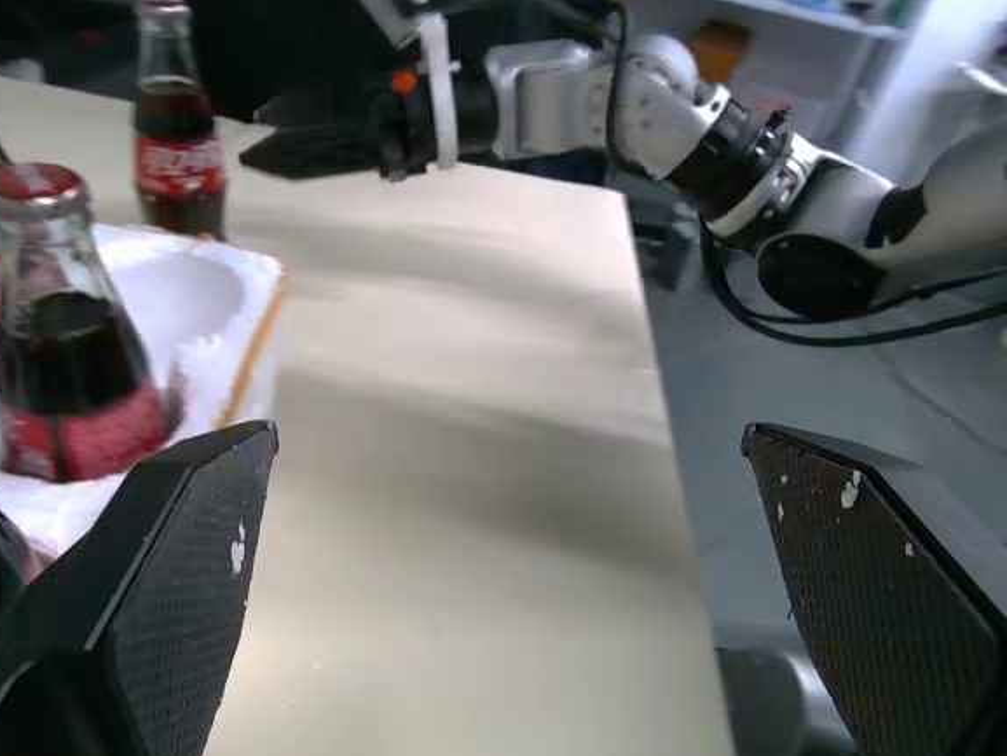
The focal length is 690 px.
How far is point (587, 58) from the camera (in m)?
0.38
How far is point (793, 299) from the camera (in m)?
0.39
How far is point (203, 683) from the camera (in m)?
0.07
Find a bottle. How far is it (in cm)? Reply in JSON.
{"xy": [178, 158], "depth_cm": 40.6}
